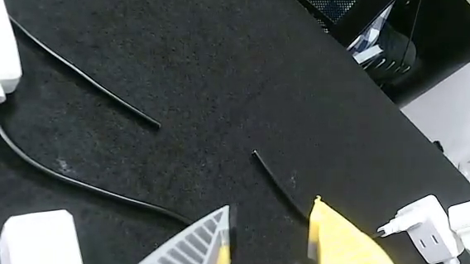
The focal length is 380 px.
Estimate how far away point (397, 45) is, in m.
0.88
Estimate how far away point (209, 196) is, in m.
0.21
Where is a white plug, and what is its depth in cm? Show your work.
Position in the image: (424, 219)
Endpoints: (404, 207), (435, 263)
Size in the image = sqrt((435 - 404)^2 + (263 - 207)^2) = 64 px
Physical size: about 5.0 cm
Distance = focal length * physical size / size in the image = 380 * 5.0 / 64 = 29.7 cm
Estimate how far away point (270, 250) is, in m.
0.22
